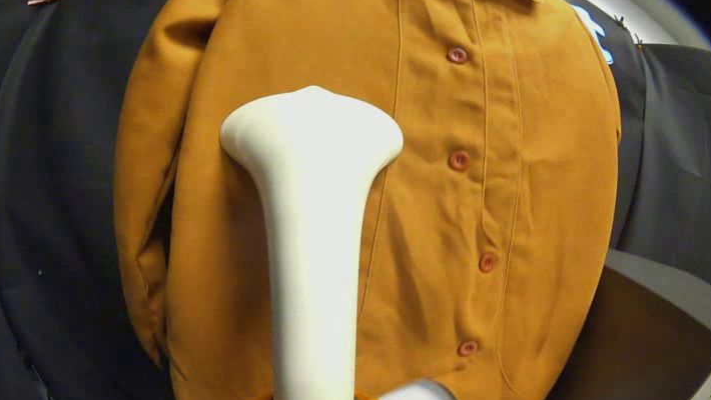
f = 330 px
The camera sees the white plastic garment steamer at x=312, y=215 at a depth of 5 inches.
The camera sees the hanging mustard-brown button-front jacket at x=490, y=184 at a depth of 9 inches.
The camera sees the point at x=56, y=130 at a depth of 19 inches.
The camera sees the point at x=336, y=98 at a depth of 7 inches.
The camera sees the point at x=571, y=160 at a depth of 9 inches.
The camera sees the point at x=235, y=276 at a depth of 7 inches.
